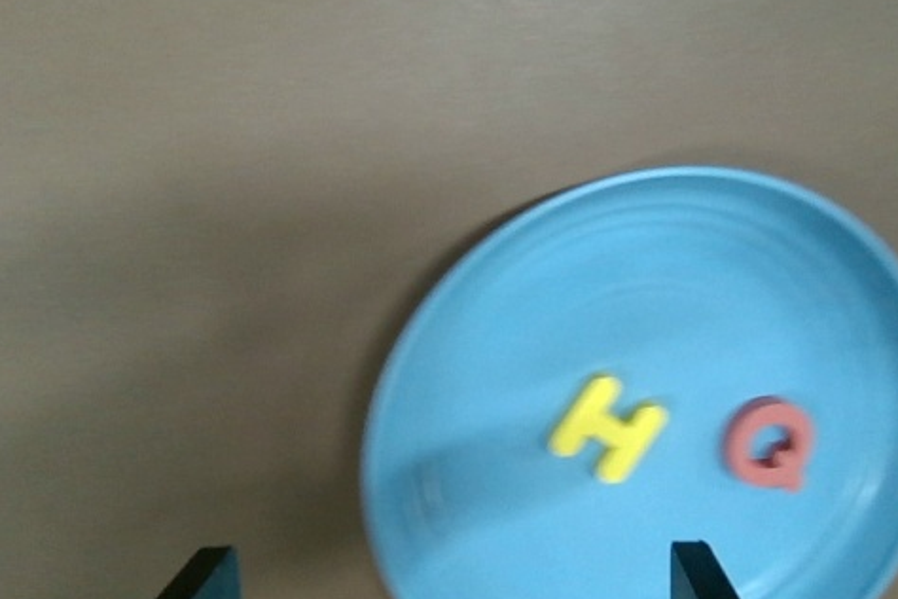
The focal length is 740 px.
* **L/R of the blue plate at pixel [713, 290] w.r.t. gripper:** Right
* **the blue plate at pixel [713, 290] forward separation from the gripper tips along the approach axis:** 9 centimetres
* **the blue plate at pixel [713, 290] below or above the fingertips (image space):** Above
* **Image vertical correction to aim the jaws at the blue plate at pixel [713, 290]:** Up
